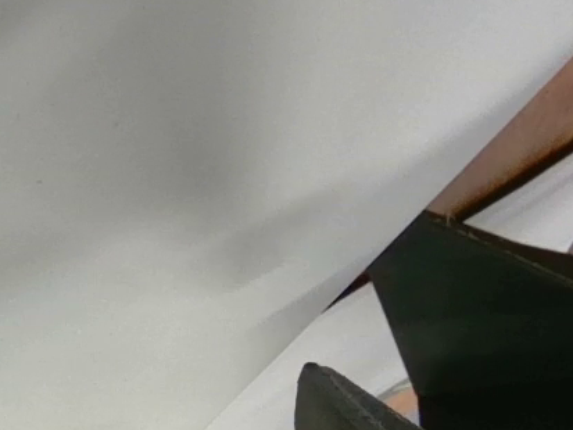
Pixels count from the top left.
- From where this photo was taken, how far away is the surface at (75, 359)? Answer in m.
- Looking through the camera, the surface at (75, 359) is about 0.194 meters away.
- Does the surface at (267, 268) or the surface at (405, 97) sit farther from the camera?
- Of the surface at (267, 268) and the surface at (405, 97), the one with the larger depth is the surface at (267, 268).
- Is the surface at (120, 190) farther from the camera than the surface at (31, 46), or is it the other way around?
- Depth comparison of the surface at (120, 190) and the surface at (31, 46): the farther is the surface at (120, 190).
